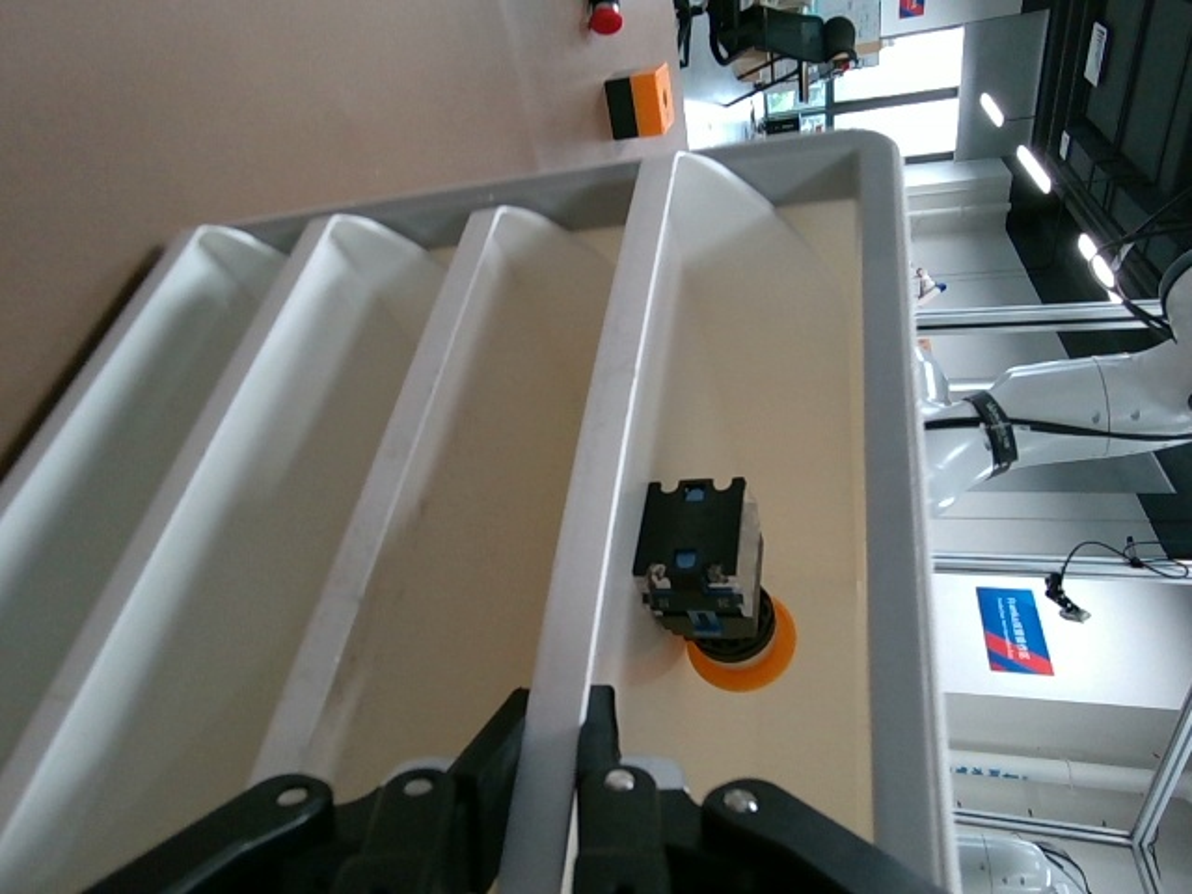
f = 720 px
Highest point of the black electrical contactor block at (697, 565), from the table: 24.2 cm
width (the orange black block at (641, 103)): 8.4 cm
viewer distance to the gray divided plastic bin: 19.8 cm
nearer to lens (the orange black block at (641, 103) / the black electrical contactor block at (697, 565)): the black electrical contactor block
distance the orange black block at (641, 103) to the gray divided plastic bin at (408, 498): 79.9 cm
